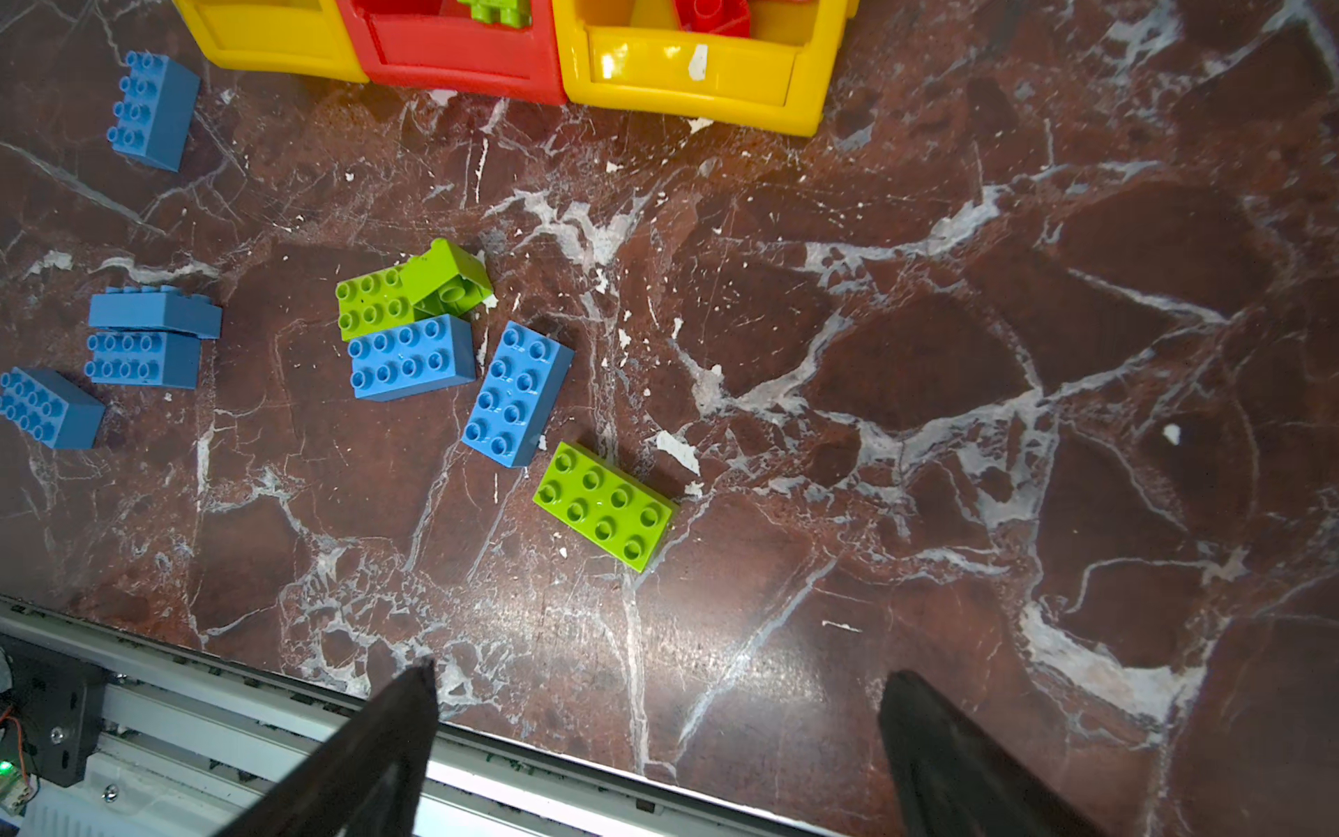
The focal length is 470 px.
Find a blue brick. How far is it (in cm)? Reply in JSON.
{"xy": [527, 370], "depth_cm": 23.6}
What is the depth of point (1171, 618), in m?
0.186
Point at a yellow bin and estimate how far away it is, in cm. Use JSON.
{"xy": [634, 65], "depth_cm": 20.9}
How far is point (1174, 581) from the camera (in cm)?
18.7
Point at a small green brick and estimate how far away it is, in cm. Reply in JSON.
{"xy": [621, 515], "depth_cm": 22.1}
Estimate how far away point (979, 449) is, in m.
0.205
